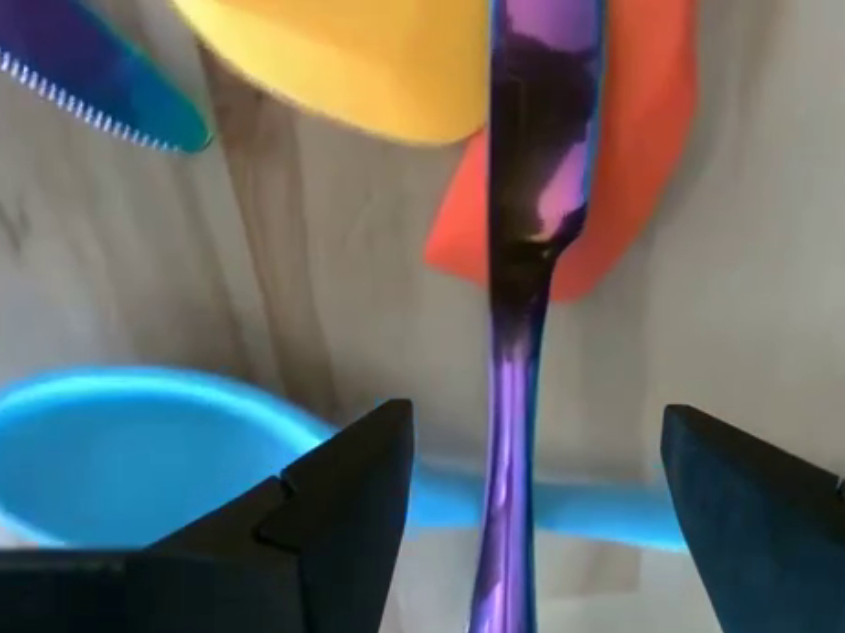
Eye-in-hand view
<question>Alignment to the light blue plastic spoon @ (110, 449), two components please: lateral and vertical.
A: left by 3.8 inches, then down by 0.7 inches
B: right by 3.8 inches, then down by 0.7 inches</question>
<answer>A</answer>
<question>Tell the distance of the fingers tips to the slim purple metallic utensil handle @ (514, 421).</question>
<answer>0.6 inches</answer>
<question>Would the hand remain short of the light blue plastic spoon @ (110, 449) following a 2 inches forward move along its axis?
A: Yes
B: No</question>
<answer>B</answer>
